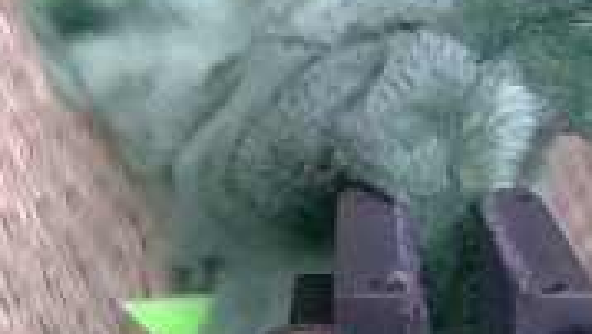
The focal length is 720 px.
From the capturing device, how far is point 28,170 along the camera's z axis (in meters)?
0.256

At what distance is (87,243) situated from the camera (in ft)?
0.798

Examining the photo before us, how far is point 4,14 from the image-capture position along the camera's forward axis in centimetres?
28.4

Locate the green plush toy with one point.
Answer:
[398,77]

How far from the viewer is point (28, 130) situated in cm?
26.3

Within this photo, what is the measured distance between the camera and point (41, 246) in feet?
0.799

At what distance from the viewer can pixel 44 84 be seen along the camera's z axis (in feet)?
0.889

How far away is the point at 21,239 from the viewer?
9.64 inches

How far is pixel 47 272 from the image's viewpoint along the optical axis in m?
0.239
